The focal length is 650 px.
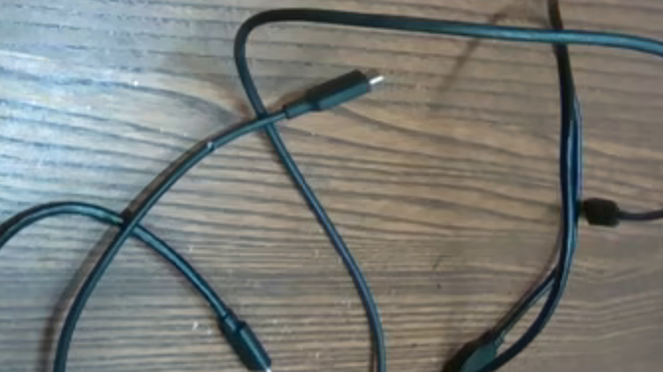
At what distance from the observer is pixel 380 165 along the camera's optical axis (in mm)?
296

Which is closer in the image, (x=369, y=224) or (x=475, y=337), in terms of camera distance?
(x=369, y=224)

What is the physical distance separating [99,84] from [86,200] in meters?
0.04

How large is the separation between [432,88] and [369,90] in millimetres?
40

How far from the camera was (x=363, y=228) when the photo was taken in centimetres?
29.1

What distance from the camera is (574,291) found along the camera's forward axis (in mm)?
381

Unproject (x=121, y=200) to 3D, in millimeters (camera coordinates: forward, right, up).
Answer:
(226, -76, -5)

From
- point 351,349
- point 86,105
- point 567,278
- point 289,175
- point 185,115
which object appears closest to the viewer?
point 86,105

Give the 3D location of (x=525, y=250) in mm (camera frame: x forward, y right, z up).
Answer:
(355, 101, -34)

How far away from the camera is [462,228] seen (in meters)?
0.33

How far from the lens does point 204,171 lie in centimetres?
24.5

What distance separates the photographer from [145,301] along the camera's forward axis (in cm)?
23.3

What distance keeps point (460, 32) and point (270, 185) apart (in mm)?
110

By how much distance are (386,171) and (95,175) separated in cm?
13.3

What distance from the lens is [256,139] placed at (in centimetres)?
25.8

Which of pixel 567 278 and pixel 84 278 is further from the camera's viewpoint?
pixel 567 278

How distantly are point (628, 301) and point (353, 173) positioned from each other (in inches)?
8.78

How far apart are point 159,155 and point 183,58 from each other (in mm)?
37

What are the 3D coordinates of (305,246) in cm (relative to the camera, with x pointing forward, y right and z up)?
(27.4, -1.2, -2.6)

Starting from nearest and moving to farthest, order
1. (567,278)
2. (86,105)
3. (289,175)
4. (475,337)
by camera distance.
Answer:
(86,105) < (289,175) < (475,337) < (567,278)

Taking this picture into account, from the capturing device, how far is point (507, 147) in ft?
1.13

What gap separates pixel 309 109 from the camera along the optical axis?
26.9 cm

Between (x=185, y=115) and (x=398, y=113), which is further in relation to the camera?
(x=398, y=113)
